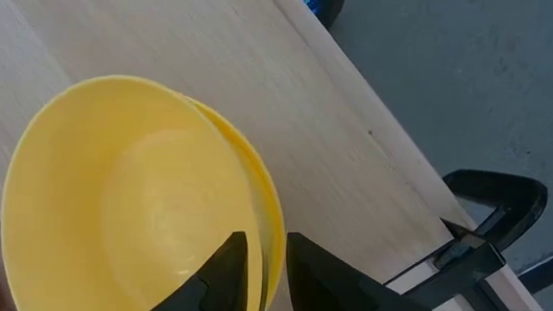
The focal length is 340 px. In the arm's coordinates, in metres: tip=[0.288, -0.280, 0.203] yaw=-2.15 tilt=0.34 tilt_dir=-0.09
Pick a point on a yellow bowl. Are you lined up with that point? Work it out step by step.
Yellow bowl: pixel (129, 197)
Where the gripper would land: (277, 216)
Offset right in the image ≈ -0.065 m
Offset up in the image ≈ 0.011 m
Image right, in the arm's axes = (cos(yaw), sin(yaw)) = (cos(-2.15), sin(-2.15)) = (-0.547, -0.837)
Image up, in the arm's axes = (-sin(yaw), cos(yaw)) = (0.837, -0.547)
Move = offset right × image right + offset up × image up = -0.065 × (-0.547, -0.837) + 0.011 × (0.837, -0.547) = (0.045, 0.048) m
Target = tip + move = (0.288, -0.280) + (0.045, 0.048) = (0.333, -0.232) m
Distance to move = √(0.045² + 0.048²) = 0.066 m
Lined up (within 0.02 m)? 0.066 ≥ 0.02, so no
